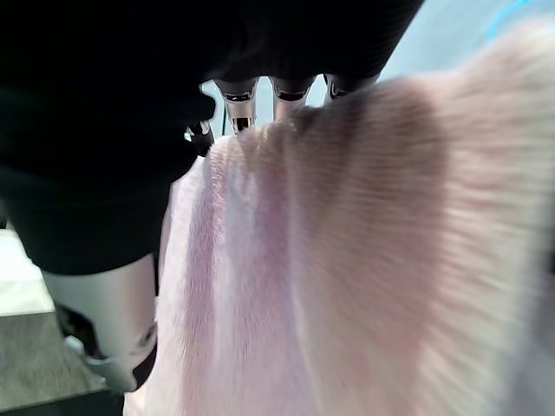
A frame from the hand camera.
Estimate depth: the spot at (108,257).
That's 7.2 cm.
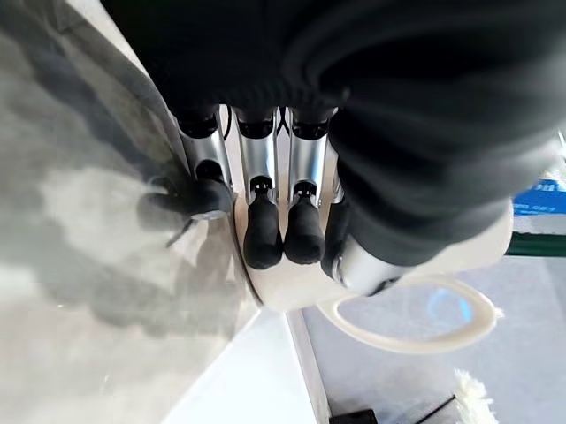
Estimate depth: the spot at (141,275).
That's 7.5 cm.
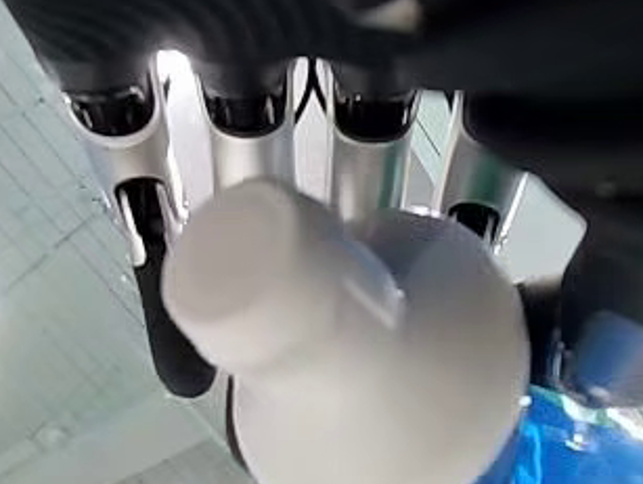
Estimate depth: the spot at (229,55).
That's 8.1 cm.
